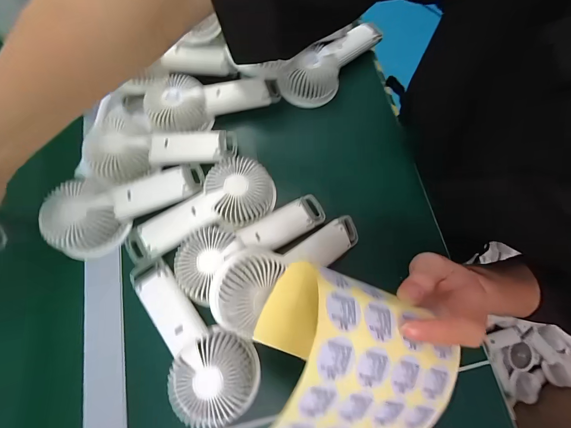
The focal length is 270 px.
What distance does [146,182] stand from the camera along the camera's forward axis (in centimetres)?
32.2

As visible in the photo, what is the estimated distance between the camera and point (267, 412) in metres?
0.285

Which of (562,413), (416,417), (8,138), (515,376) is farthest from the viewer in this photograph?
(515,376)

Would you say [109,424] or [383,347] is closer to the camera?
[383,347]

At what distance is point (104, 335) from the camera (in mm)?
379

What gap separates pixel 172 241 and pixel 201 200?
2.25 inches

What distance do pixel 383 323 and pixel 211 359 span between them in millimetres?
182

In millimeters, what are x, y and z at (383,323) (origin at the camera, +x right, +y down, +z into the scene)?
(59, 66, 160)

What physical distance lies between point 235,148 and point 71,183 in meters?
0.194

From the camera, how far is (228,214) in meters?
0.315

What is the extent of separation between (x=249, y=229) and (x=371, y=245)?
15.9 centimetres

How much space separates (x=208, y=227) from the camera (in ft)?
1.025

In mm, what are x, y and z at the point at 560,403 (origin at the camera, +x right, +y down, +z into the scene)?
(741, 510, 715)

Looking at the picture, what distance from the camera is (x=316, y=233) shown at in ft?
1.009

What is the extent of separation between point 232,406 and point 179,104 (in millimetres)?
347

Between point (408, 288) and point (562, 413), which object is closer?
point (408, 288)

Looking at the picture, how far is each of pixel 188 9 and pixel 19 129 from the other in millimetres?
162

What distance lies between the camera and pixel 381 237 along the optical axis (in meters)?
0.350

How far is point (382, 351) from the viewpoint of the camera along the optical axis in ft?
0.505

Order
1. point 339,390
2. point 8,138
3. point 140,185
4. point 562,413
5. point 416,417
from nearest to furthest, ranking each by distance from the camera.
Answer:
point 339,390, point 416,417, point 8,138, point 140,185, point 562,413

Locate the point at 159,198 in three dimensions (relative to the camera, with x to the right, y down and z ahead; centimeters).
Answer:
(-15.4, -1.9, 32.3)

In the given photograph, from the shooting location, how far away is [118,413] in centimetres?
30.0

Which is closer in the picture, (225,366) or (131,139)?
(225,366)
